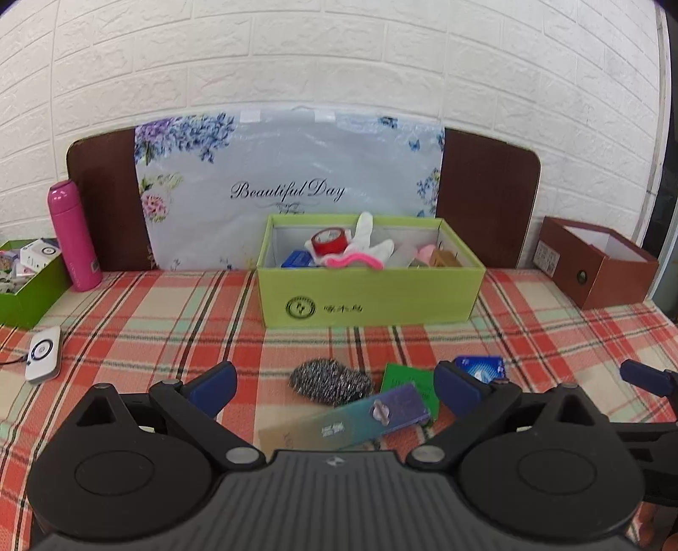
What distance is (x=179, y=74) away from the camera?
0.359 m

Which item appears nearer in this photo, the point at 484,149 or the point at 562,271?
the point at 484,149

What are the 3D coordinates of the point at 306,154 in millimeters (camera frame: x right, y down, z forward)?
(-41, -193, 433)

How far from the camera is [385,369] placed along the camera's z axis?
1.053 feet

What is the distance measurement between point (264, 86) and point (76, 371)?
47.2 cm

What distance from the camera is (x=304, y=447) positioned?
0.237 m

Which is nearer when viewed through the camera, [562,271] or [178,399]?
[178,399]

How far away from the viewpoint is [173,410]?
76 mm

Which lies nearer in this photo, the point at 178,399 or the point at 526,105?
the point at 178,399

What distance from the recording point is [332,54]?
0.373 meters

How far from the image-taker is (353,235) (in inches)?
19.37

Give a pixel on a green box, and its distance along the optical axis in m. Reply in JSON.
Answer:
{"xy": [369, 293], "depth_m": 0.370}

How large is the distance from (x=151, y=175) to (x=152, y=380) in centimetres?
31.3

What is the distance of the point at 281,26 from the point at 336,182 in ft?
0.874

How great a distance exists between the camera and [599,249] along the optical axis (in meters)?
0.586

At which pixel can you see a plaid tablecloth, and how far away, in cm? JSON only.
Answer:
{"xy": [148, 322], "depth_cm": 38.1}

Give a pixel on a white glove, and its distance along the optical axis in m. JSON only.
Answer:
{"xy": [364, 242], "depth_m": 0.431}

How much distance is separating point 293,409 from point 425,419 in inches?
5.09

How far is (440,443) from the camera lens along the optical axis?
0.209ft

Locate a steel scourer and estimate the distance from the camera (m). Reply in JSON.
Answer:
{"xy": [330, 380], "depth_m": 0.285}

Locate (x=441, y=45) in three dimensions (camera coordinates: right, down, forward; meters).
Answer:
(0.169, -0.381, 0.368)

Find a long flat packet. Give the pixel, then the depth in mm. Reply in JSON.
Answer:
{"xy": [346, 424], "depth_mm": 250}
